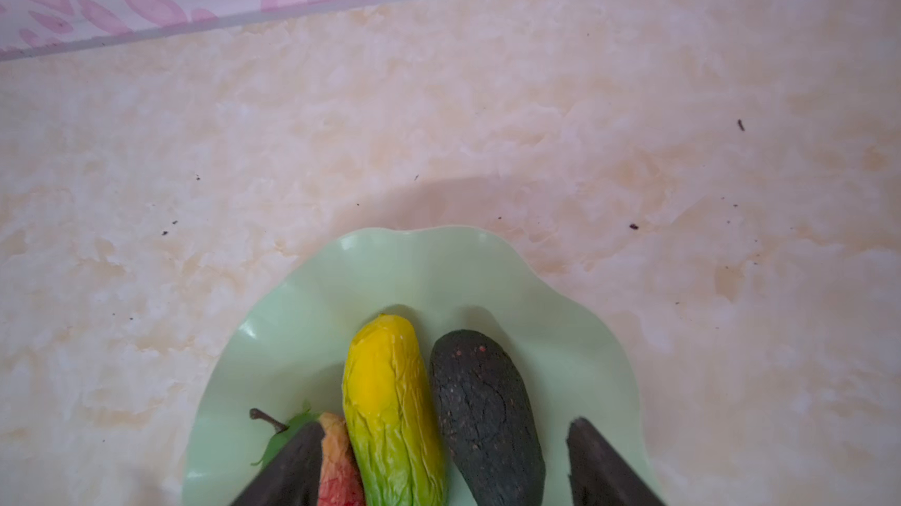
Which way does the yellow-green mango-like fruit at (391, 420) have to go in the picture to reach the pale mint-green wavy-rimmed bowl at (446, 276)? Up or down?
Up

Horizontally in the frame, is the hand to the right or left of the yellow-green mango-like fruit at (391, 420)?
Right

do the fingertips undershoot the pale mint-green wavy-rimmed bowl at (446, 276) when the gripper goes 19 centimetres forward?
Nope

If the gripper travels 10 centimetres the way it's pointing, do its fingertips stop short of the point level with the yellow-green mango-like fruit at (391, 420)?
Nope

